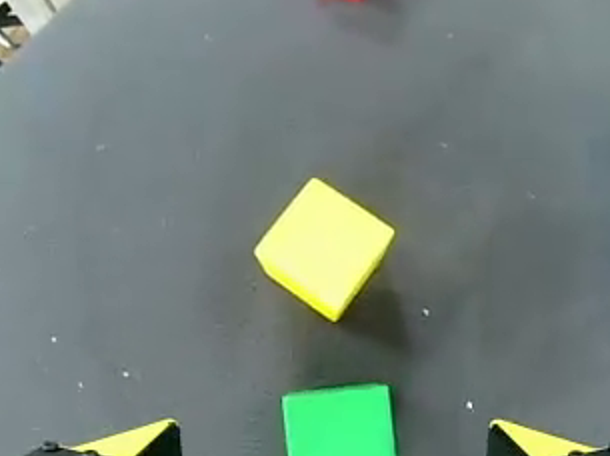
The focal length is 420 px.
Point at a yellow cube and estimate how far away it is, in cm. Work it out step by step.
Pixel: (325, 245)
Edge pixels: (280, 214), (366, 279)
Size in pixels = sqrt((366 - 280)^2 + (279 - 214)^2) = 108 px
Real size ≈ 3.1 cm
Depth = focal length * real size / size in pixels = 420 * 3.1 / 108 = 12.1 cm
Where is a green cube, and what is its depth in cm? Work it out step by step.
Pixel: (343, 455)
Edge pixels: (286, 448), (392, 437)
Size in pixels = sqrt((392 - 286)^2 + (448 - 437)^2) = 107 px
Real size ≈ 2.9 cm
Depth = focal length * real size / size in pixels = 420 * 2.9 / 107 = 11.4 cm
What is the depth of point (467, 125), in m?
0.165
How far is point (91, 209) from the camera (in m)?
0.152
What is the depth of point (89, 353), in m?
0.140
